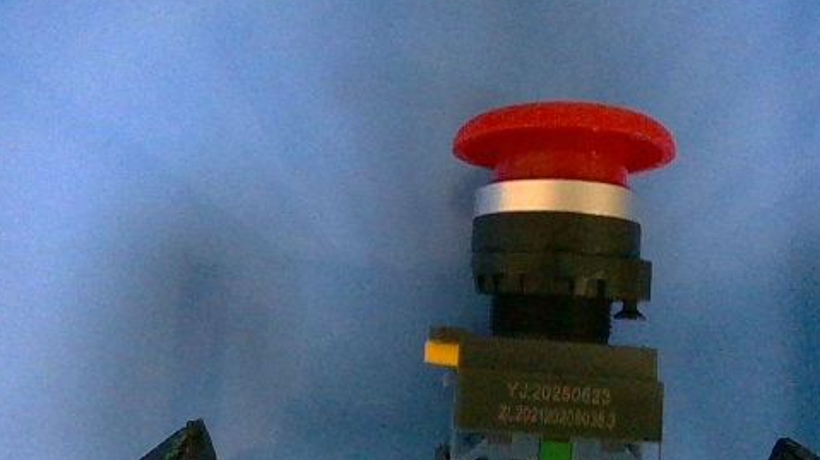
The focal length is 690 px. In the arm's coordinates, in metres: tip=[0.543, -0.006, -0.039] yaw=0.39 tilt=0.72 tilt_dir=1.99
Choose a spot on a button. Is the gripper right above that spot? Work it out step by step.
Button: pixel (555, 365)
Going straight down, the gripper lands at: (476, 432)
Error right in the picture ~ 0.012 m
Error up in the picture ~ 0.010 m
Picture right, in the arm's axes = (cos(yaw), sin(yaw)) = (cos(0.39), sin(0.39)) = (0.925, 0.380)
Picture up, in the arm's axes = (-sin(yaw), cos(yaw)) = (-0.380, 0.925)
Move = error right * picture right + error up * picture up = 0.012 * (0.925, 0.380) + 0.010 * (-0.380, 0.925) = (0.007, 0.014) m
New position = tip + move = (0.543, -0.006) + (0.007, 0.014) = (0.550, 0.008) m
Distance to move = sqrt(0.007**2 + 0.014**2) = 0.016 m
Lined up (within 0.02 m)? 0.016 < 0.02, so yes
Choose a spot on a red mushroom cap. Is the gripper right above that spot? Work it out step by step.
Red mushroom cap: pixel (562, 141)
Going straight down, the gripper lands at: (476, 432)
Error right in the picture ~ 0.012 m
Error up in the picture ~ 0.044 m
Picture right, in the arm's axes = (cos(yaw), sin(yaw)) = (cos(0.39), sin(0.39)) = (0.925, 0.380)
Picture up, in the arm's axes = (-sin(yaw), cos(yaw)) = (-0.380, 0.925)
Move = error right * picture right + error up * picture up = 0.012 * (0.925, 0.380) + 0.044 * (-0.380, 0.925) = (-0.006, 0.045) m
New position = tip + move = (0.543, -0.006) + (-0.006, 0.045) = (0.537, 0.039) m
Distance to move = sqrt((-0.006)**2 + 0.045**2) = 0.045 m
Lined up (within 0.02 m)? 0.045 >= 0.02, so no
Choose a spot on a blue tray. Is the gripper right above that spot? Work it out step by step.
Blue tray: pixel (125, 211)
Going straight down, the gripper lands at: (476, 432)
Error right in the picture ~ -0.069 m
Error up in the picture ~ 0.042 m
Picture right, in the arm's axes = (cos(yaw), sin(yaw)) = (cos(0.39), sin(0.39)) = (0.925, 0.380)
Picture up, in the arm's axes = (-sin(yaw), cos(yaw)) = (-0.380, 0.925)
Move = error right * picture right + error up * picture up = -0.069 * (0.925, 0.380) + 0.042 * (-0.380, 0.925) = (-0.080, 0.013) m
New position = tip + move = (0.543, -0.006) + (-0.080, 0.013) = (0.463, 0.007) m
Distance to move = sqrt((-0.080)**2 + 0.013**2) = 0.081 m
Lined up (within 0.02 m)? 0.081 >= 0.02, so no
